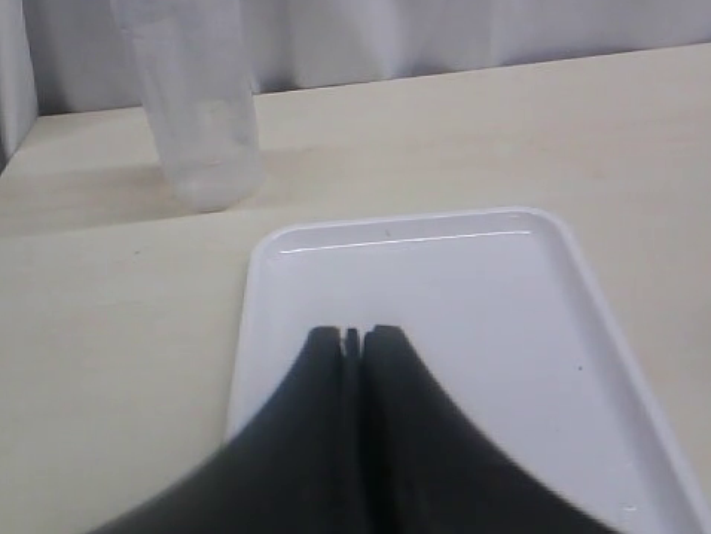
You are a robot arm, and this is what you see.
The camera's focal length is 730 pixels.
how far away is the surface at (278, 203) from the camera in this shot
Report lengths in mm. 512
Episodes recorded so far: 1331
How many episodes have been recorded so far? 1331 episodes
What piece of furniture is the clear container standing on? a table
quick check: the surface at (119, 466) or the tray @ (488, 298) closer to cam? surface at (119, 466)
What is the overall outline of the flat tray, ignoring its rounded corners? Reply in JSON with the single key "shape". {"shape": "rectangle"}
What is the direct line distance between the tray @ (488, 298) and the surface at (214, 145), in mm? 209
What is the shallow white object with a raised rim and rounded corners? a tray
